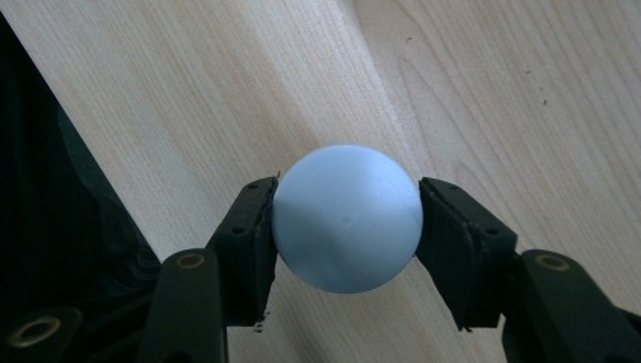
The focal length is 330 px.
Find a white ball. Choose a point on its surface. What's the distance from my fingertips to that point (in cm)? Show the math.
Where the fingertips would meet: pixel (345, 200), depth: about 11.2 cm
White ball: pixel (348, 209), depth: about 8.3 cm
Forward = object depth - fingertip depth = 8.3 - 11.2 = -2.9 cm
Right of the fingertips: about -0.2 cm
Down from the fingertips: about 0.1 cm
Distance = sqrt(forward^2 + right^2 + down^2) = sqrt((-2.9)^2 + (-0.2)^2 + 0.1^2) = 2.9 cm
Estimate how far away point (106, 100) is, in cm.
13.8
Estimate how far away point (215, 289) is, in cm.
6.0
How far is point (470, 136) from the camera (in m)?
0.136
